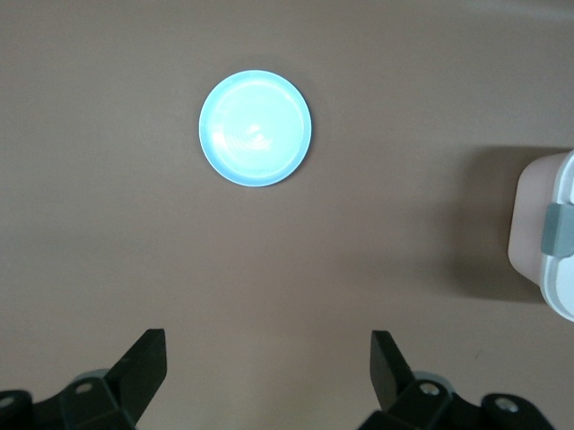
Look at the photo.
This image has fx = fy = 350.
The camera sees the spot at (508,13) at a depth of 20.7 in.
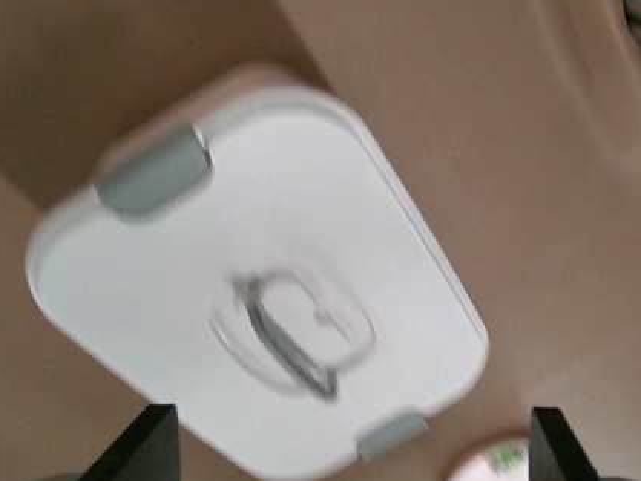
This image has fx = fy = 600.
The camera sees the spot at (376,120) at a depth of 20.7 in.
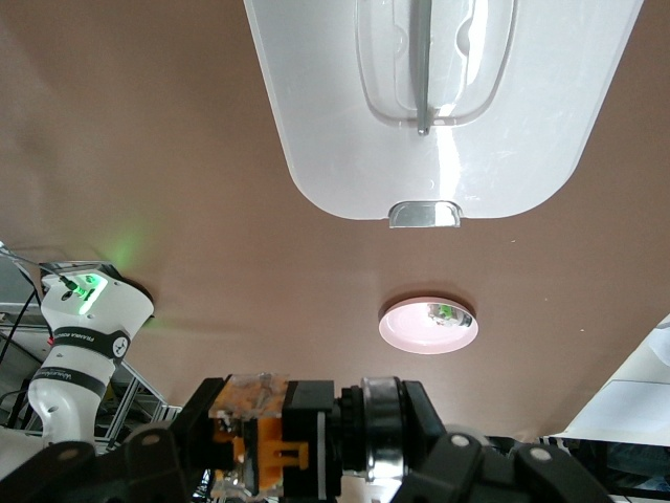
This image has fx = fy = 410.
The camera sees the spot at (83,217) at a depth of 25.8 in.
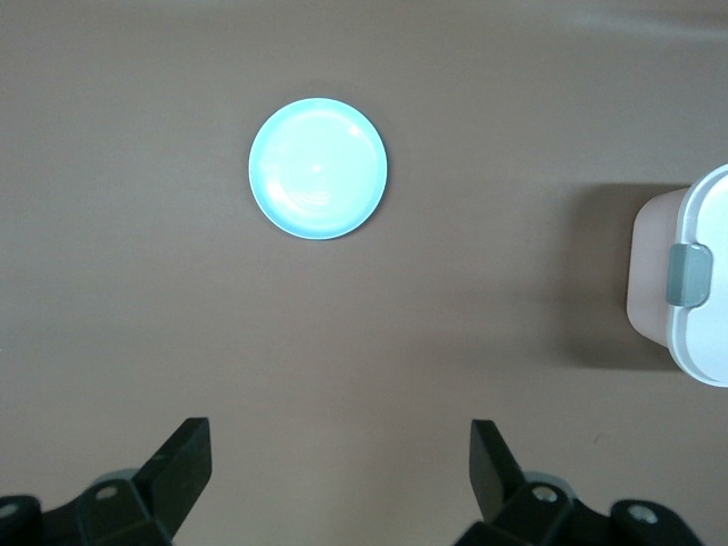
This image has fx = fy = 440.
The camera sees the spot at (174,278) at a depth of 24.6 in.
